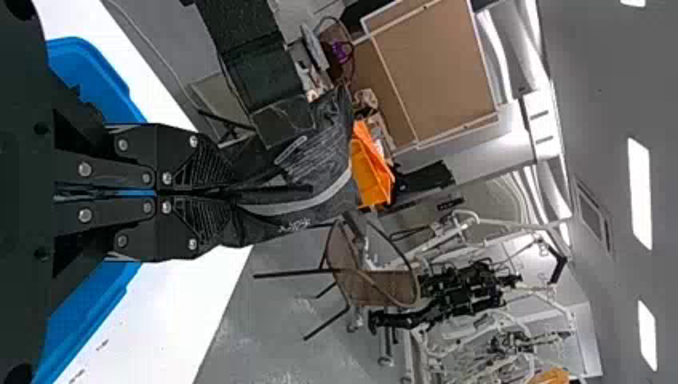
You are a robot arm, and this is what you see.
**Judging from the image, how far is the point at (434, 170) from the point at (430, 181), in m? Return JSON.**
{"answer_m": 0.2}

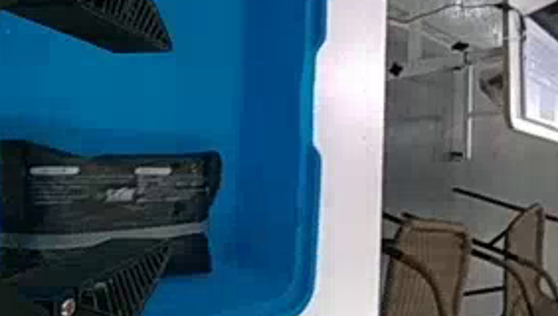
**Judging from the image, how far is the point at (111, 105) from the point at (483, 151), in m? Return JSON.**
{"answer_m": 2.4}

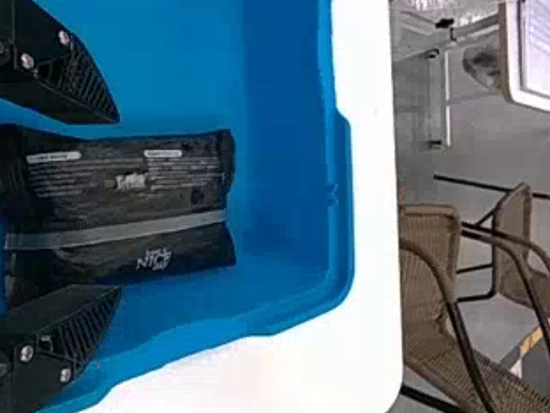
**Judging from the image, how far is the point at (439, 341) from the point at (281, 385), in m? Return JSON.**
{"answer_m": 1.0}

